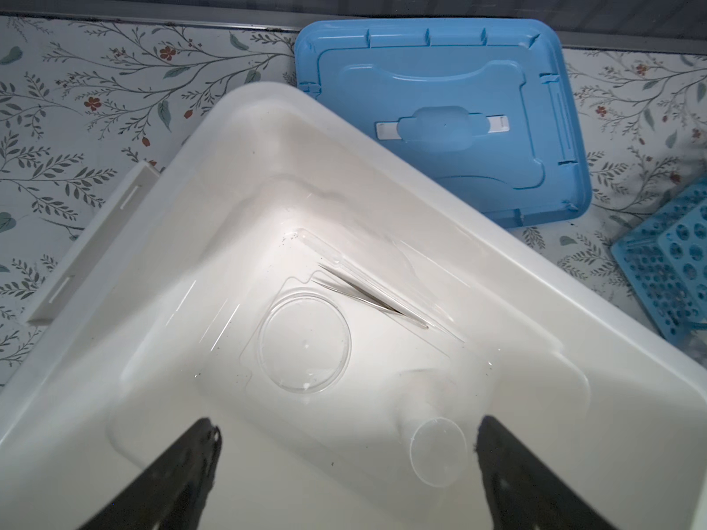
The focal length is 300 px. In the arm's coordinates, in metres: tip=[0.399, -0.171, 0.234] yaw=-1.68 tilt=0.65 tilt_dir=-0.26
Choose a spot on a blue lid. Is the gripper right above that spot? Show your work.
Blue lid: pixel (455, 89)
Where the gripper would land: (318, 358)
Error right in the image ≈ 0.163 m
Error up in the image ≈ 0.295 m
Image right, in the arm's axes = (cos(yaw), sin(yaw)) = (cos(-1.68), sin(-1.68)) = (-0.109, -0.994)
Image up, in the arm's axes = (-sin(yaw), cos(yaw)) = (0.994, -0.109)
Move = error right · image right + error up · image up = 0.163 · (-0.109, -0.994) + 0.295 · (0.994, -0.109) = (0.275, -0.194) m
Goal = tip + move = (0.399, -0.171) + (0.275, -0.194) = (0.674, -0.365) m
Distance to move = √(0.275² + (-0.194)²) = 0.337 m
Lined up (within 0.02 m)? 0.337 ≥ 0.02, so no
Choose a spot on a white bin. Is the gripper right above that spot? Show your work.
White bin: pixel (136, 365)
Where the gripper would land: (318, 358)
Error right in the image ≈ -0.117 m
Error up in the image ≈ 0.010 m (as if seen from straight overhead; perspective puts the point's pixel below the landing spot)
Image right, in the arm's axes = (cos(yaw), sin(yaw)) = (cos(-1.68), sin(-1.68)) = (-0.109, -0.994)
Image up, in the arm's axes = (-sin(yaw), cos(yaw)) = (0.994, -0.109)
Move = error right · image right + error up · image up = -0.117 · (-0.109, -0.994) + 0.010 · (0.994, -0.109) = (0.023, 0.115) m
Goal = tip + move = (0.399, -0.171) + (0.023, 0.115) = (0.422, -0.056) m
Distance to move = √(0.023² + 0.115²) = 0.117 m
Lined up (within 0.02 m)? 0.117 ≥ 0.02, so no
